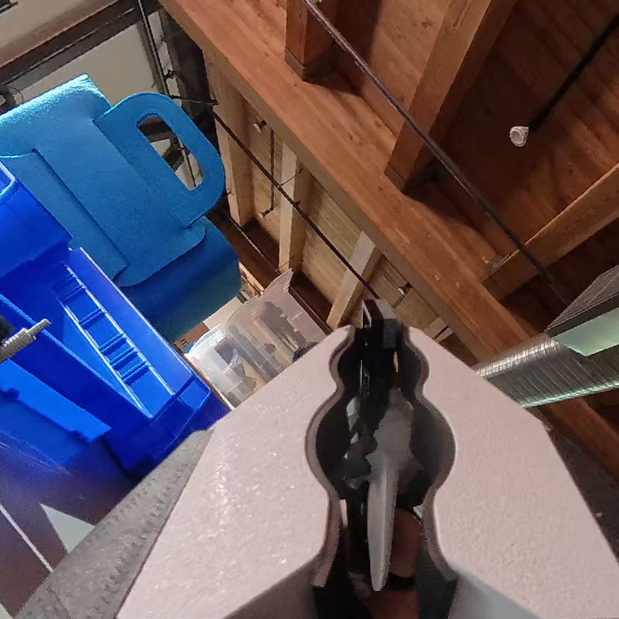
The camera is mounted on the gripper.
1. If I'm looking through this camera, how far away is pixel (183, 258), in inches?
roughly 29.7 inches
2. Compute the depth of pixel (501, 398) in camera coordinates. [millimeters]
roughly 96 millimeters
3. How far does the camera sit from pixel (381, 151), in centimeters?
roughly 450.8 centimeters
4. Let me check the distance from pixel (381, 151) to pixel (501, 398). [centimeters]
roughly 463.7 centimeters
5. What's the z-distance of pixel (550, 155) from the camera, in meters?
roughly 3.252 meters
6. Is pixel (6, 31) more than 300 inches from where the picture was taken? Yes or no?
no
